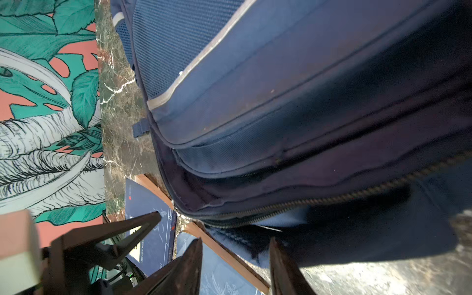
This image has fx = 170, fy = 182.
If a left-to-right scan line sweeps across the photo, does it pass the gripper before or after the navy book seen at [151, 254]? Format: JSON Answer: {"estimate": "after"}
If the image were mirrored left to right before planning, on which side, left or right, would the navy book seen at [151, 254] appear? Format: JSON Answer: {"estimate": "right"}
